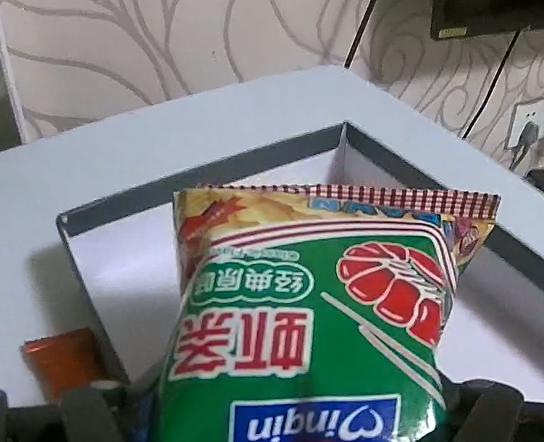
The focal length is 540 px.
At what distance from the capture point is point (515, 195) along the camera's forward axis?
0.321 metres

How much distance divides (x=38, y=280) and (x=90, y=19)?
0.305 m

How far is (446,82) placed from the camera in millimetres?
721

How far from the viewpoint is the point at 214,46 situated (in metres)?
0.547

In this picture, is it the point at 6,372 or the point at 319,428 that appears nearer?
the point at 319,428

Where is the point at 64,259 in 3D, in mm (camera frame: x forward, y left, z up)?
(280, 114, -20)

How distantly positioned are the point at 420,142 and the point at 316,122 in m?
0.077

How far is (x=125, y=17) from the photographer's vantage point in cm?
48.6

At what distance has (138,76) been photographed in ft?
1.735

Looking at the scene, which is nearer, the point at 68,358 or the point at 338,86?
the point at 68,358

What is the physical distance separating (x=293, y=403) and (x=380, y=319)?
0.025 meters

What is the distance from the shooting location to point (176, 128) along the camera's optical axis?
39.0 centimetres

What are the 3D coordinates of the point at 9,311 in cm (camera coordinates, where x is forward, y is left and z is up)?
(25.1, 13.5, -4.5)

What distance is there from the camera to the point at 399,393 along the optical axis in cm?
9.3

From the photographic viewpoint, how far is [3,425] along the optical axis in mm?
78

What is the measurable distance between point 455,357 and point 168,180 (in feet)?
0.524

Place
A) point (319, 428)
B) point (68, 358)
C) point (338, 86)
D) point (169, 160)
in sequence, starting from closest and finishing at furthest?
point (319, 428)
point (68, 358)
point (169, 160)
point (338, 86)
